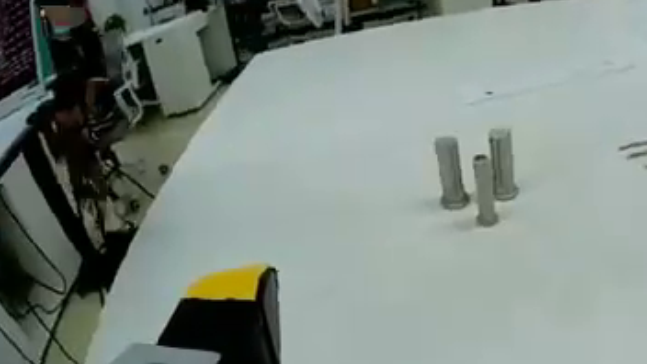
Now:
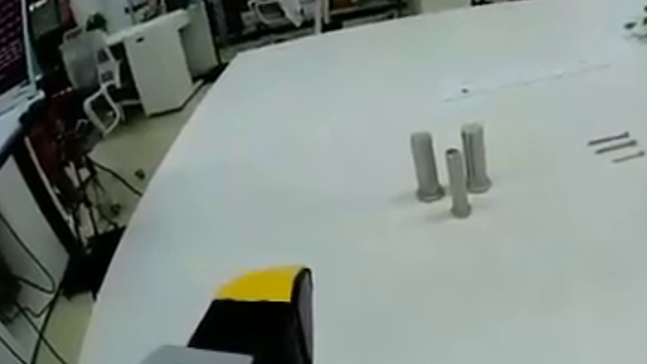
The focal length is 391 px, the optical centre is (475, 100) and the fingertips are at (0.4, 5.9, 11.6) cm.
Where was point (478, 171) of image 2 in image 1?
[505, 178]
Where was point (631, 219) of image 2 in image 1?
out of view
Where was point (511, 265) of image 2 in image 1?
[540, 274]
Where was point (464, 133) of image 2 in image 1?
[491, 138]
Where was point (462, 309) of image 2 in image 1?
[487, 320]
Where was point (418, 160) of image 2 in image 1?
[442, 166]
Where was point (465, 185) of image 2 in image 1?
[492, 191]
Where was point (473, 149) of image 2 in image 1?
[500, 155]
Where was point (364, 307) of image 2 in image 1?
[383, 316]
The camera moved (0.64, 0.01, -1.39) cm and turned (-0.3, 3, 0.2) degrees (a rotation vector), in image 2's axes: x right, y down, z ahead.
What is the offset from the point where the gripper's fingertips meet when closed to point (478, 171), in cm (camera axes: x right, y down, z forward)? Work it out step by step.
In image 1: (505, 178)
Lens distortion: small
Corrected for the turn = (505, 178) rotated by (0.3, -3, -0.2) degrees = (485, 176)
Parallax in x = 485 - 478 = 7 px, too small to triangulate
Depth ≈ 35.7 cm
Right of the camera = (x - centre x) · depth / focal length = (478 - 475) · 35.7 / 391 = 0.3 cm
Down from the camera = (y - centre y) · depth / focal length = (171 - 100) · 35.7 / 391 = 6.5 cm
From the fingertips = (right, down, depth) - fingertips = (0.3, 6.5, 35.7) - (0.4, 5.9, 11.6) = (-0.1, 0.6, 24.1) cm
Would closing now pinch that exact spot? no
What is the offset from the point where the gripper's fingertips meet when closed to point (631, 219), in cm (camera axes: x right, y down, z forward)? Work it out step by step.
In image 1: out of view, so can't triangulate
Depth ≈ 30.6 cm
Right of the camera ≈ 13.4 cm
Down from the camera ≈ 10.3 cm
From the fingertips = (right, down, depth) - fingertips = (13.4, 10.3, 30.6) - (0.4, 5.9, 11.6) = (13.0, 4.4, 19.0) cm
Would closing now pinch that exact spot? no
